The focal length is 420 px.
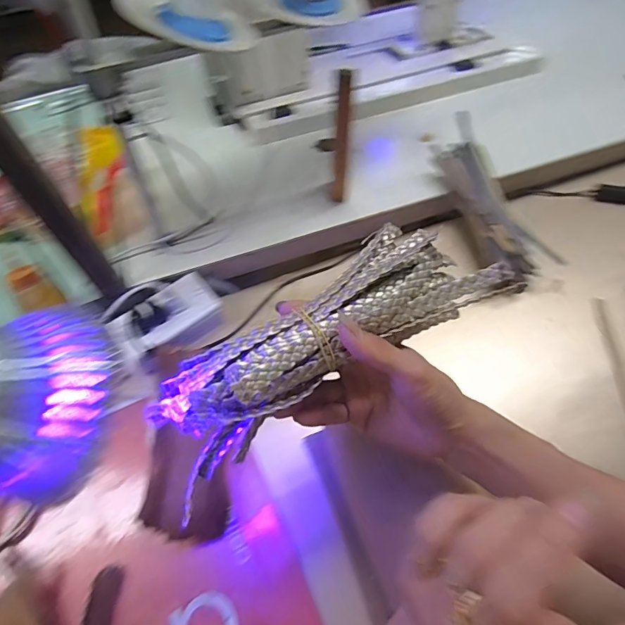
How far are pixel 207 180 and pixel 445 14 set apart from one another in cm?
55.6

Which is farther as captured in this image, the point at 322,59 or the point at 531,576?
the point at 322,59

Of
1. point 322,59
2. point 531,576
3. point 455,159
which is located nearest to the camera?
point 531,576

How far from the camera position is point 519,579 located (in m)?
0.139

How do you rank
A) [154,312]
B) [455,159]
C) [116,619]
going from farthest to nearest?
[455,159]
[154,312]
[116,619]

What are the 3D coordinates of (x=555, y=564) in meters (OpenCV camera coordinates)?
(0.080, 0.083, 0.138)

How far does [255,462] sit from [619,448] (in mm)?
386

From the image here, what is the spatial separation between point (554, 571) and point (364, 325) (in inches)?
6.17

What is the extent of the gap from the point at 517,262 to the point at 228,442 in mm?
431

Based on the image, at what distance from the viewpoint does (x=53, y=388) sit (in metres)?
0.169

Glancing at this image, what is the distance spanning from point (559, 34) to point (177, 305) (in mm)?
1041

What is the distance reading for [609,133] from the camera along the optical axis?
977mm

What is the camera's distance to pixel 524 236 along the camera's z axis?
1.765ft

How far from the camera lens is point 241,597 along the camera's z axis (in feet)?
1.269

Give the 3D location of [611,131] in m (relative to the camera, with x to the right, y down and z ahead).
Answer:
(0.692, -0.420, 0.973)

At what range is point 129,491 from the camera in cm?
43.4

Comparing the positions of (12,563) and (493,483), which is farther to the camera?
(12,563)

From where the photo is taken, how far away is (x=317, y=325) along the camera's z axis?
258 millimetres

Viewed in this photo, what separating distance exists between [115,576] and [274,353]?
0.316 m

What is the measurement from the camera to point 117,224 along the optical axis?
582 mm

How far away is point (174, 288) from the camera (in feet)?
1.720

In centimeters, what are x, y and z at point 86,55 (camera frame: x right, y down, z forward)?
(-20.9, -23.8, 38.9)

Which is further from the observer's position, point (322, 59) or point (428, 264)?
point (322, 59)
